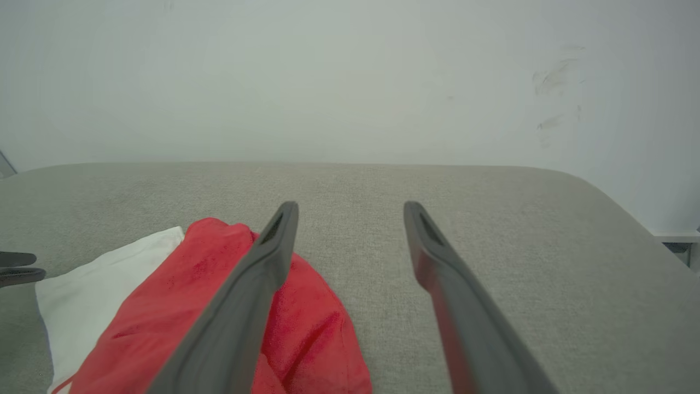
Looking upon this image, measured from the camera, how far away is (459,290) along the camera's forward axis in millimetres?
71

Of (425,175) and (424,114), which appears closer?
(425,175)

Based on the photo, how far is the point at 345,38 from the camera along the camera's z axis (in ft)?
1.611

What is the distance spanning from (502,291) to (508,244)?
0.066 metres

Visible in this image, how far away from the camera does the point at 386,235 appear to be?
294 mm

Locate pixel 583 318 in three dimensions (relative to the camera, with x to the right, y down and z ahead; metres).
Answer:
(0.198, 0.104, 0.214)

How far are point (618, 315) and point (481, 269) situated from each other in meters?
0.115

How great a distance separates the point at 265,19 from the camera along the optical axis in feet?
1.592

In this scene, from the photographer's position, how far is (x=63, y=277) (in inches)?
10.08

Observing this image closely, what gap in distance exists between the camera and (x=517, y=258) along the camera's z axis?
26.6 cm

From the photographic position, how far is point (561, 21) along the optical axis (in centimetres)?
44.2

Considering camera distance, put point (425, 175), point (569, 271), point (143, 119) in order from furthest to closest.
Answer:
point (143, 119) → point (425, 175) → point (569, 271)

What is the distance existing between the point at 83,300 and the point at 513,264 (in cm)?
41.1

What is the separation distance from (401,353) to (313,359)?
0.218ft

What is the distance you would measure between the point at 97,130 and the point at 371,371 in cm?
84.8

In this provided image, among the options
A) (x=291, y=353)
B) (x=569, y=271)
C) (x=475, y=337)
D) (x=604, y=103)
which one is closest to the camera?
(x=475, y=337)

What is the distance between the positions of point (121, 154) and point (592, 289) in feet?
3.120

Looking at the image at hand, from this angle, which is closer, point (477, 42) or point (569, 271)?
point (569, 271)

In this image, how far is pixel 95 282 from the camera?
0.822 feet

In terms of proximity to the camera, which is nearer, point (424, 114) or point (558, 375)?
point (558, 375)

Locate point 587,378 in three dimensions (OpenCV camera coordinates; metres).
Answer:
(0.172, 0.132, 0.179)

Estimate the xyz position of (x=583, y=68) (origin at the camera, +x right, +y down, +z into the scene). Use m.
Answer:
(0.438, -0.235, 0.475)

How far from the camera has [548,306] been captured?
0.224m
